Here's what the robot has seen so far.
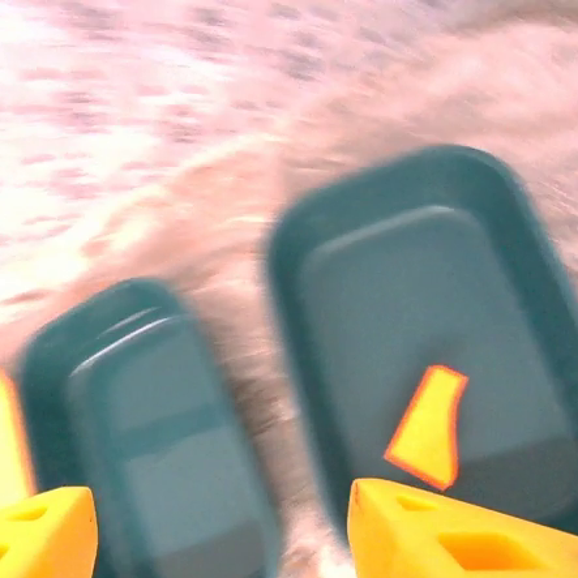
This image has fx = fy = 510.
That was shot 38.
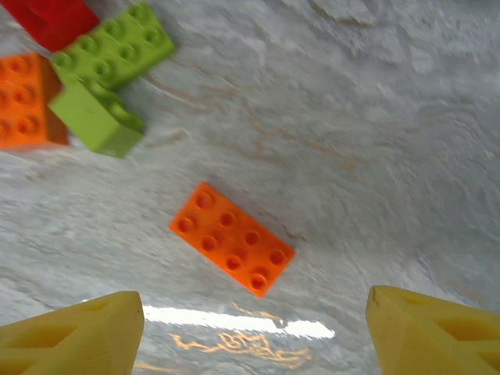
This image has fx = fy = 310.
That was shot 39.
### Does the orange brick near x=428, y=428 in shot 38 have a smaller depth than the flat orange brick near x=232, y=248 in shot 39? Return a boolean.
false

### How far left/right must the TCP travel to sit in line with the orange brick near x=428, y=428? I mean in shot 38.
right 12.9 cm

